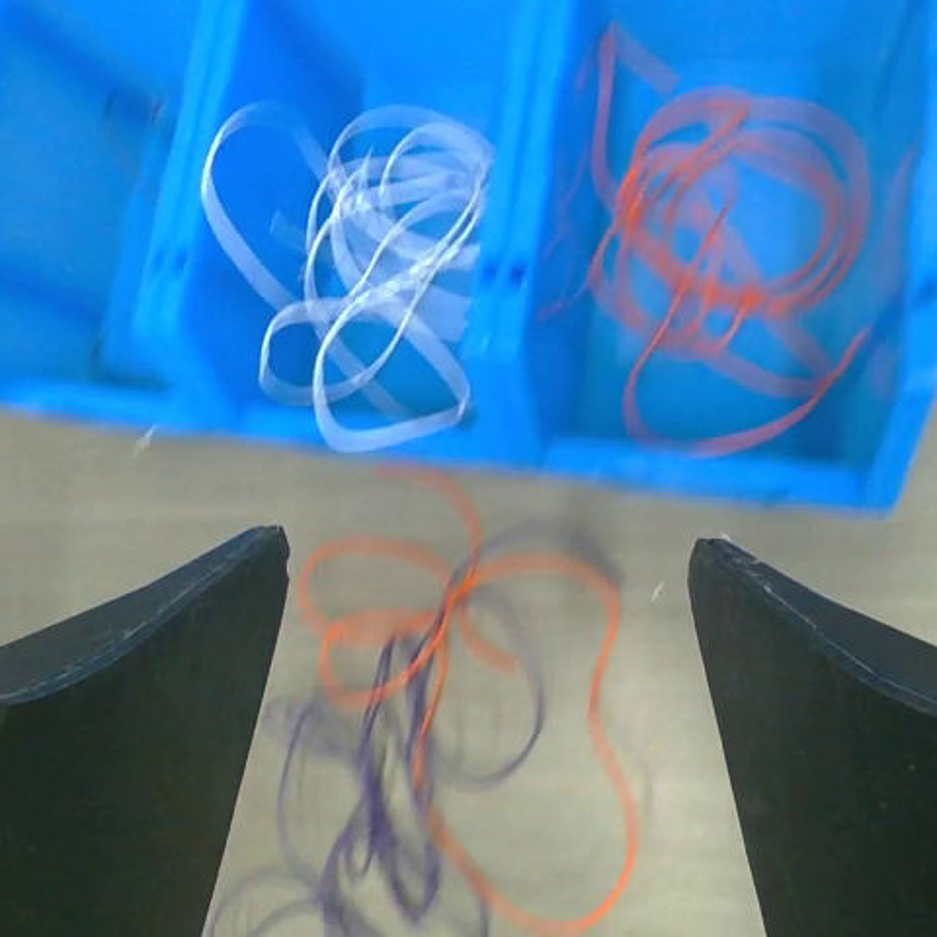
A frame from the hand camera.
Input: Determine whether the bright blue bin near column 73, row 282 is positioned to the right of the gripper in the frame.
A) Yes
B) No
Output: B)
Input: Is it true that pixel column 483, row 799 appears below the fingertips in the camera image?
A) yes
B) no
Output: A)
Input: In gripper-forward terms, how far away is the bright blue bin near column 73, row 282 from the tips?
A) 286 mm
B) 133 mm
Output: A)
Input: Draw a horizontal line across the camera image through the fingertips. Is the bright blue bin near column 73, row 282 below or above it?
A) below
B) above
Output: B)
